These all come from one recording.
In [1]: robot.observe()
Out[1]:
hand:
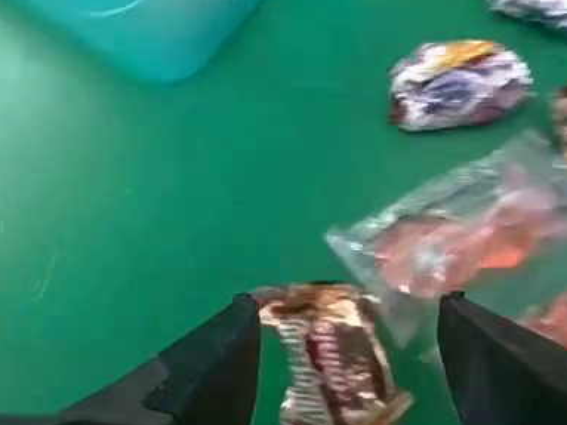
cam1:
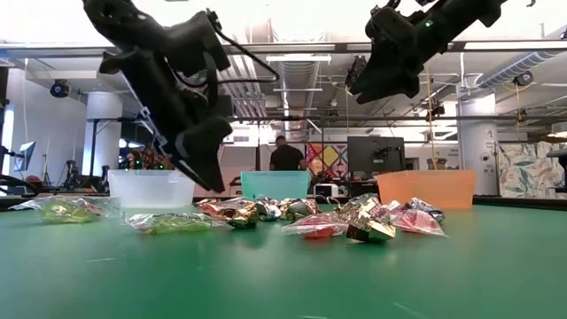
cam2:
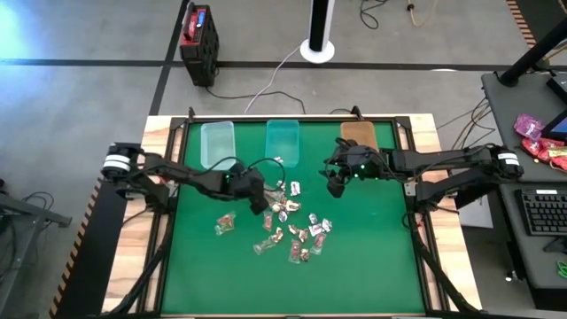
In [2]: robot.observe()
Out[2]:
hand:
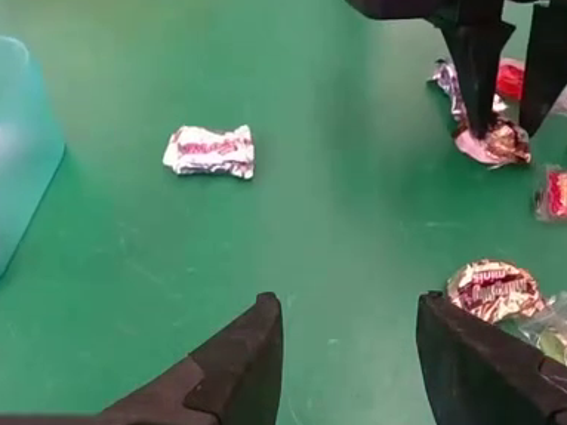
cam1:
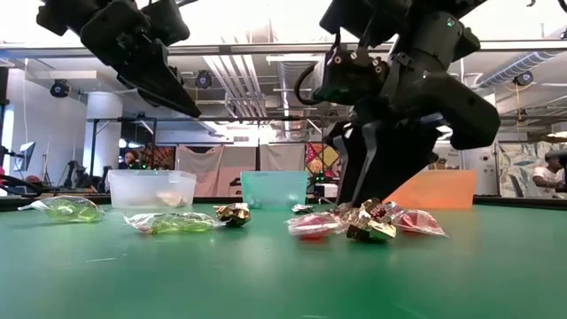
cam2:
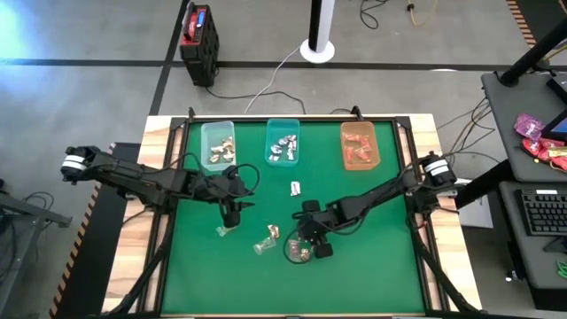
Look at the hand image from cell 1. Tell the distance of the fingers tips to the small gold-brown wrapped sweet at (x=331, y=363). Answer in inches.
0.6
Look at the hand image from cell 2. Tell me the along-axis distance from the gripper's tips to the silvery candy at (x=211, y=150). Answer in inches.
7.3
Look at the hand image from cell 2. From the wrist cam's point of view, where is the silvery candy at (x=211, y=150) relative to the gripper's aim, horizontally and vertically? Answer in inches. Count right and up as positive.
(-2.7, 0.1)
